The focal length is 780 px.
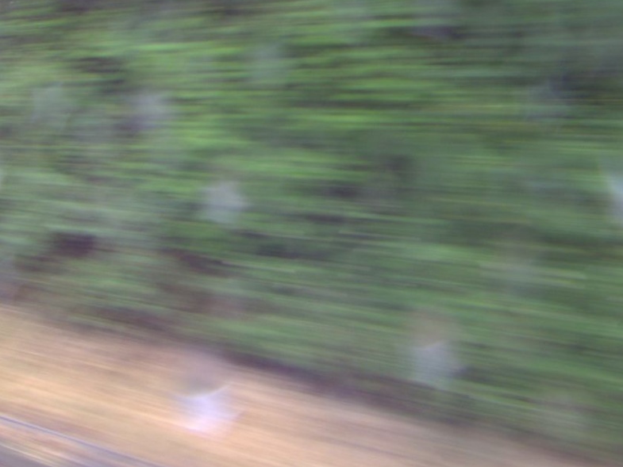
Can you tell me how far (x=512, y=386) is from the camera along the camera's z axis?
189 inches

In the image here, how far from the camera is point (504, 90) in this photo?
486 centimetres

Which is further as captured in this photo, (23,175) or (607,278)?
(23,175)

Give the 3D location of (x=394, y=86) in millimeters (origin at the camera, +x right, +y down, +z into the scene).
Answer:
(511, -907, 5197)

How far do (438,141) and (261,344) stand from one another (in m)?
1.83

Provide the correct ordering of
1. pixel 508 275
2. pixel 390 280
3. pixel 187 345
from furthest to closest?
1. pixel 187 345
2. pixel 390 280
3. pixel 508 275

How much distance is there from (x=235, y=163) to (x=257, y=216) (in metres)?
0.38

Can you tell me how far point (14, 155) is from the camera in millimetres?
7664

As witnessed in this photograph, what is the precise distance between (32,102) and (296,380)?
322cm

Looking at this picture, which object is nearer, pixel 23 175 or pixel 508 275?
pixel 508 275

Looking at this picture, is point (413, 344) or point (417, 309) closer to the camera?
point (413, 344)

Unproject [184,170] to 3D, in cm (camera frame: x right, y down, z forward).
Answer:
(-100, -48, 611)

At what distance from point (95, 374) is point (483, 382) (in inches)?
109

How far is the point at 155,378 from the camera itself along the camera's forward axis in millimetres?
5544

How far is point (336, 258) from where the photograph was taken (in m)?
5.41

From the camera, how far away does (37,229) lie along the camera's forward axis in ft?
18.9

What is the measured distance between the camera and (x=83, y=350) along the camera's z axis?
6.05m

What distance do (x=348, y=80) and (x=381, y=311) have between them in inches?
58.4

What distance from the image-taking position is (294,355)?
5211 mm

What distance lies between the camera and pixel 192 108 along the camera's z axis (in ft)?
18.6

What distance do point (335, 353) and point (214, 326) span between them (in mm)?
960

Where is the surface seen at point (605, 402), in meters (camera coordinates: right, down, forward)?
(1.61, 0.91, 4.62)

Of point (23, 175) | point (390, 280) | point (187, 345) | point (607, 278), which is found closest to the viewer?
point (607, 278)
